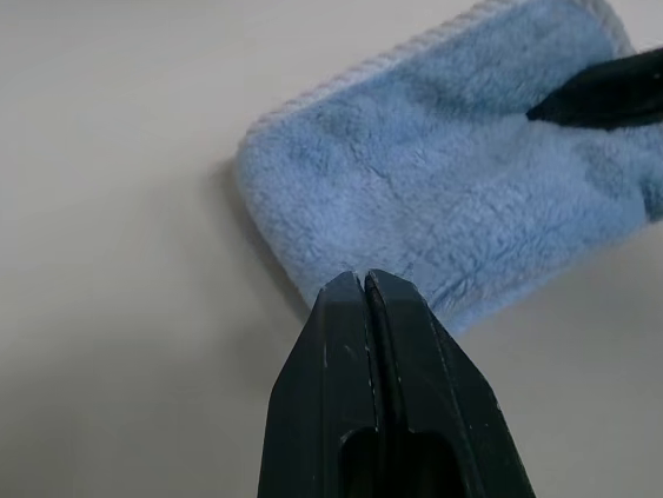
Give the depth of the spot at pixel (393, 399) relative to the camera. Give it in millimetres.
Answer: Depth: 63 millimetres.
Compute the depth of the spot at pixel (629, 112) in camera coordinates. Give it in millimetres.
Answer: 174 millimetres or so.
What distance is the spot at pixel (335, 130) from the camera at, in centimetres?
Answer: It's roughly 17.2 centimetres from the lens.
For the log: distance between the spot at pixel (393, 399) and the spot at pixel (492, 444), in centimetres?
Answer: I get 1.3 centimetres.
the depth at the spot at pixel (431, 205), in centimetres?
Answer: Close to 15.2 centimetres.
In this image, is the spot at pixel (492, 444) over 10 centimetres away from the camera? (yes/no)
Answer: No.
